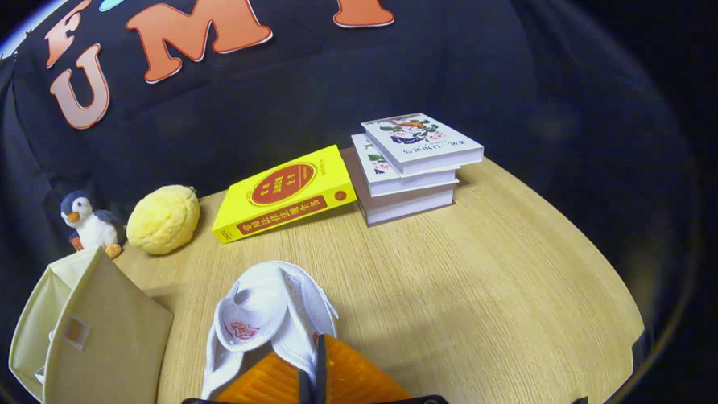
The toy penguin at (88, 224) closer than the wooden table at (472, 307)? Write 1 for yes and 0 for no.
0
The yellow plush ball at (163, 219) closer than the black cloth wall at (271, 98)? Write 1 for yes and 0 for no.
1
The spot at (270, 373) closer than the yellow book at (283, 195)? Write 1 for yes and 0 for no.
1
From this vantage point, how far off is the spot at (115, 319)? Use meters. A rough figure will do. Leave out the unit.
0.17
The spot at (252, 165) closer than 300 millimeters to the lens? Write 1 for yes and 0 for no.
0
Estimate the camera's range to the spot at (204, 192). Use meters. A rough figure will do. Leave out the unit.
0.70
